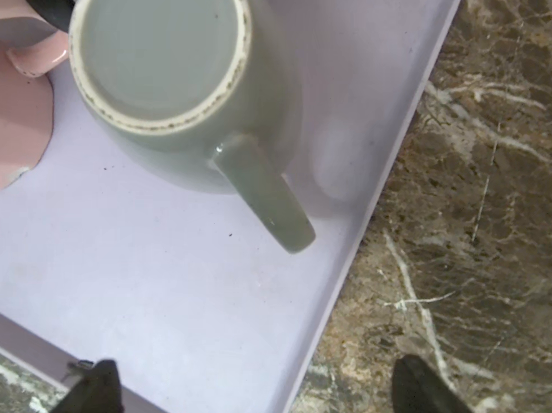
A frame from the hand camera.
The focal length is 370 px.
### Which half of the frame is the worse place to drop a tool that must not touch the grey mug at (176, 66), left or right?
left

### Would pulling the grey mug at (176, 66) to the left bring it closer to the centre of the photo?
no

